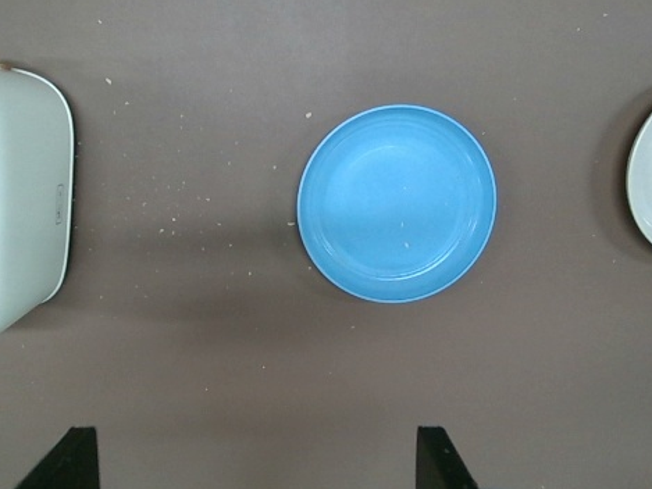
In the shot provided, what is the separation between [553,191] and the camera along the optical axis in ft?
1.894

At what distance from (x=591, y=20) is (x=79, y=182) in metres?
0.534

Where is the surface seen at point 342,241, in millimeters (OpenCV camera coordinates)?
(16, -4, 561)

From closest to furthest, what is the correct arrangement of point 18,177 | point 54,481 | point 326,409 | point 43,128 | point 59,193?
point 54,481 < point 18,177 < point 43,128 < point 59,193 < point 326,409

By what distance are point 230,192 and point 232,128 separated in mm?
64

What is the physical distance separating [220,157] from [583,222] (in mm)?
389

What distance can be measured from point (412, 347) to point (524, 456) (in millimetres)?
199

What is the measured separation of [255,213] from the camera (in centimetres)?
55.2

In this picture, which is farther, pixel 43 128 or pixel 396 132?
pixel 396 132

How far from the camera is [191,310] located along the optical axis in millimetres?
569

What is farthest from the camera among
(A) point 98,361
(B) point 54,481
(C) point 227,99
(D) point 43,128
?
(A) point 98,361

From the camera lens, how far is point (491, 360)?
61.6 centimetres

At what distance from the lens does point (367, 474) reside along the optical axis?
2.090 feet

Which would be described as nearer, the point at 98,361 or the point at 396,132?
the point at 396,132

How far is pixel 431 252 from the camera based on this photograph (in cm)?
57.3

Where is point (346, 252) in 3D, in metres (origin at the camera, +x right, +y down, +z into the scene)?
(0.021, 0.008, 0.564)

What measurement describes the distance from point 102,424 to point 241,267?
0.242 meters

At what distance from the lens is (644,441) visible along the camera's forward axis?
0.659m

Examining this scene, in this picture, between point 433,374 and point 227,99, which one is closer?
point 227,99

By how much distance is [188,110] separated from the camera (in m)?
0.521

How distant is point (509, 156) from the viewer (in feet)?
1.849

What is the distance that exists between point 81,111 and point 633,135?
22.07 inches

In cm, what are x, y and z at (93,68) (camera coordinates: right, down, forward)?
(-22.4, -17.0, 50.3)
